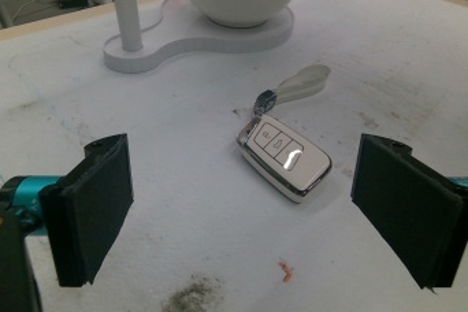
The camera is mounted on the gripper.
Along its longest axis, the key fob measures 64mm.
